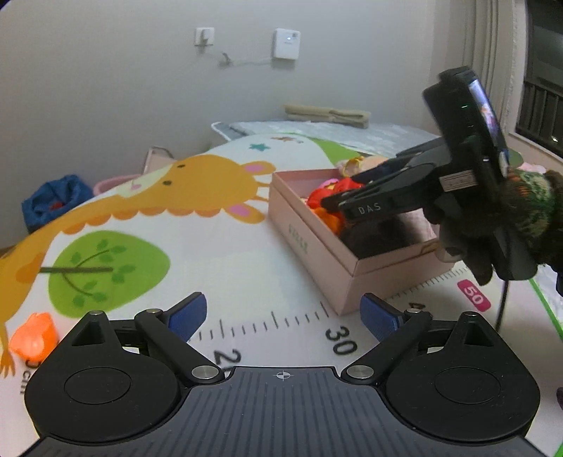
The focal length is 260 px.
the spot at pixel column 246, row 249 depth (from camera) (millimetres): 309
the spot at pixel column 209, row 259/the spot at pixel column 290, row 32 closer to camera: spot at pixel column 209, row 259
the spot at pixel column 348, row 424 or the spot at pixel column 150, row 169 in front: spot at pixel column 348, row 424
line length the spot at pixel column 296, row 104 to the spot at pixel column 209, row 259 (millimetres): 1177
